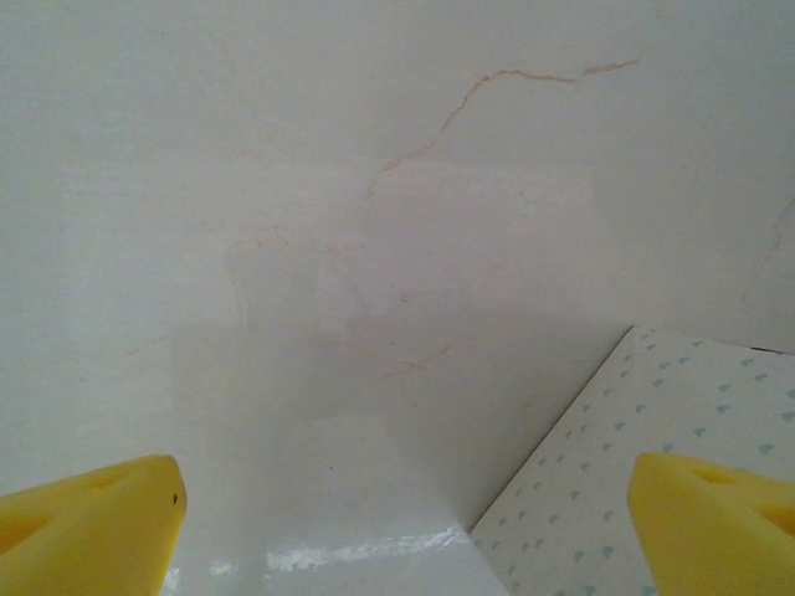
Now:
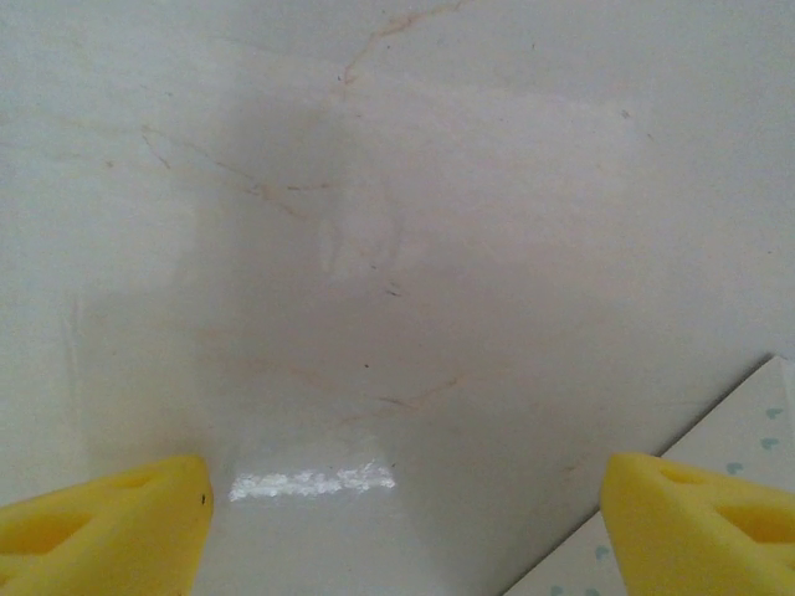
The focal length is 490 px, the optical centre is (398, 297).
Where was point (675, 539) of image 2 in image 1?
on the gripper
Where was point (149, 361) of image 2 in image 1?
[274, 347]
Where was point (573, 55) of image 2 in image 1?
[480, 166]
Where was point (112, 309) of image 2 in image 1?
[255, 319]
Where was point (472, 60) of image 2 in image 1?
[427, 176]
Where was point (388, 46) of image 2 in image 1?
[383, 175]
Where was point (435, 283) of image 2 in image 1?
[422, 293]
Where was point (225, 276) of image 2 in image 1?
[311, 297]
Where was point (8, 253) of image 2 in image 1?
[207, 294]
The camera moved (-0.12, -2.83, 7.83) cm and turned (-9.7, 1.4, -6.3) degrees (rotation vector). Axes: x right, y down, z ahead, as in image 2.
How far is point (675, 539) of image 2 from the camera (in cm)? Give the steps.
Same point in image 1: it moves with the camera, so can't triangulate
Depth by eye ≈ 7.1 cm
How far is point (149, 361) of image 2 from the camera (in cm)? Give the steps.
Same point in image 1: (274, 347)
Lens distortion: small
With the camera's turn undone = (274, 347) rotated by (9.7, -1.4, 6.3) degrees = (261, 249)
Parallax in x = 261 - 149 = 112 px
Pixels from centre = 261 - 398 = -137 px
Depth = (focal length × move right - pixels from centre × move ahead) / parallax = (490 × (-0.12) - (-137) × 7.83) / 112 = (-58.8 - (-1072.71)) / 112 = 1013.91 / 112 = 9.1 cm
